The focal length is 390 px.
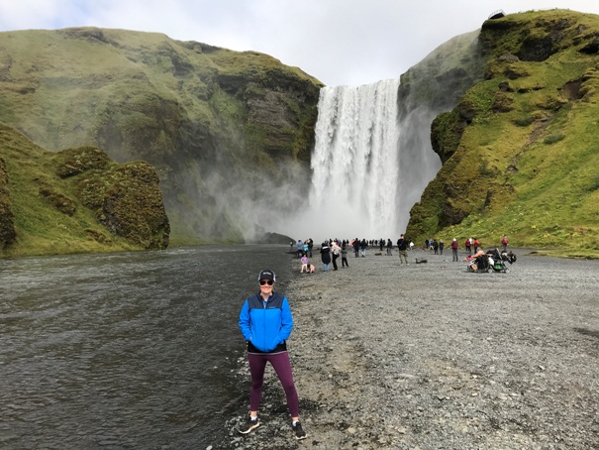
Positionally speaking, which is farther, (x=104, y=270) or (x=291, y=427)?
(x=104, y=270)

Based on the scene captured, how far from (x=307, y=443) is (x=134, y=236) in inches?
2702

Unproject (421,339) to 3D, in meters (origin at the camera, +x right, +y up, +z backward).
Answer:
(3.43, -3.22, -11.07)

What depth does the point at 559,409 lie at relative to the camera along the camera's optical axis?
674 cm

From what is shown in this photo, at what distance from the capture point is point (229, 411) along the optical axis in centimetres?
773

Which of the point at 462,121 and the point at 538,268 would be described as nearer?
the point at 538,268

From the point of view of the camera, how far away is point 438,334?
11438 mm

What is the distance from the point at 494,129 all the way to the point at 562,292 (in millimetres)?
53427

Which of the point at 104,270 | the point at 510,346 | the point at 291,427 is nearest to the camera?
the point at 291,427

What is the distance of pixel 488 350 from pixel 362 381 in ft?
11.6

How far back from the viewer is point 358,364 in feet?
31.8

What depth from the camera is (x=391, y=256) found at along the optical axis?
165 feet

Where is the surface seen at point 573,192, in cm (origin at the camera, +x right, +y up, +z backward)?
(3223, 378, -4616)

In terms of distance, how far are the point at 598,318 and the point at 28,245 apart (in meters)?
59.1

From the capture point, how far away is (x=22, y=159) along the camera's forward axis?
66500 millimetres

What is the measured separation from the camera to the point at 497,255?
26.6 meters

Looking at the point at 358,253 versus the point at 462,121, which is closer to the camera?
the point at 358,253

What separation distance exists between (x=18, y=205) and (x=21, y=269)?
29.5 metres

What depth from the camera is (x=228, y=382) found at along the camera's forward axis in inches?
364

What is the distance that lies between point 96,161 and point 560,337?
79.7m

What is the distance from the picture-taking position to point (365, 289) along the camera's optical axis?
2086 centimetres

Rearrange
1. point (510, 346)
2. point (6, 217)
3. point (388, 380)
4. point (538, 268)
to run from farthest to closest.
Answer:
point (6, 217)
point (538, 268)
point (510, 346)
point (388, 380)

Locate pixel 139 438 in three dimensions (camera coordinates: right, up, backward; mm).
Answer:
(-2769, -3684, -6781)
